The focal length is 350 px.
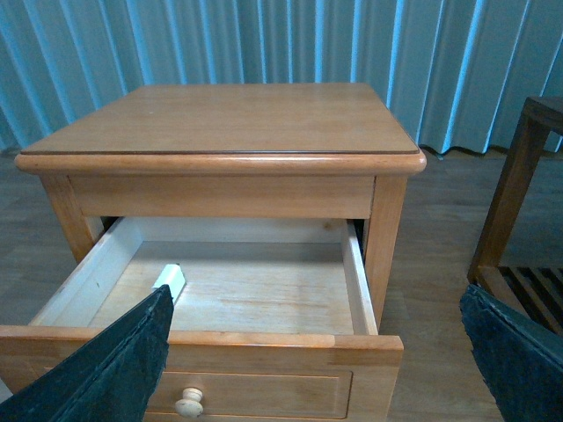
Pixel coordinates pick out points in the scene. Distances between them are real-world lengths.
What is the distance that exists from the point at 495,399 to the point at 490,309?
0.02m

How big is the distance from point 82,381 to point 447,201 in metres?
1.35

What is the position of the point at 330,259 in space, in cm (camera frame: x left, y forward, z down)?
(-7.3, 53.6, 6.8)

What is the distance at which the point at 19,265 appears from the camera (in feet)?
3.29

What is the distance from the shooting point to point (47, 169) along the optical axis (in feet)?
1.34

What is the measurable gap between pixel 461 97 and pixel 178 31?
1212mm

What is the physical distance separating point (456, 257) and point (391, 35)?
908mm

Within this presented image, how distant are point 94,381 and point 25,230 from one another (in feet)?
4.43

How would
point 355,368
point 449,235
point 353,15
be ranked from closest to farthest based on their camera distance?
point 355,368 → point 449,235 → point 353,15

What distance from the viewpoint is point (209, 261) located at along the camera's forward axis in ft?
1.78

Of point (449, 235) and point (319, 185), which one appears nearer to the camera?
point (319, 185)

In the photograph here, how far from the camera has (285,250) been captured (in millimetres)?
557

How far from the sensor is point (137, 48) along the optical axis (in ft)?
4.60

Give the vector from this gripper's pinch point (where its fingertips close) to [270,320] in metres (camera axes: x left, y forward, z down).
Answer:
(0.023, 0.342, 0.110)

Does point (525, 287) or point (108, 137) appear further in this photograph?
point (525, 287)

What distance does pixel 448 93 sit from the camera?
146.9cm

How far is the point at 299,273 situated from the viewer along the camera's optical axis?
0.51 metres

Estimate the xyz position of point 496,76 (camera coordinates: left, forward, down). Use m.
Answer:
(-0.866, 1.401, -0.561)

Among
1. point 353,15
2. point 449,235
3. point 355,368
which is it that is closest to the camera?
point 355,368

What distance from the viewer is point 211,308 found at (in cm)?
46.3

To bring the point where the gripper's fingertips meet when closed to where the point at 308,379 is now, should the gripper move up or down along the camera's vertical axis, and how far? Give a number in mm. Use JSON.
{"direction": "down", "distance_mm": 122}

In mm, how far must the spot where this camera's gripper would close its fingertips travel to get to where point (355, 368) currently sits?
230

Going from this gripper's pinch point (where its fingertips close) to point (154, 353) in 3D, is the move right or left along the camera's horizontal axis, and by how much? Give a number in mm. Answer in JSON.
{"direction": "left", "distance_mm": 40}

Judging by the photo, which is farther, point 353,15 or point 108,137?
point 353,15

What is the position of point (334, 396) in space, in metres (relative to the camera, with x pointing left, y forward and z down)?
(-0.048, 0.319, 0.167)

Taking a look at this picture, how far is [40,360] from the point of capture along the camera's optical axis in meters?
0.32

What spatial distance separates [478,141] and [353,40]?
2.375 ft
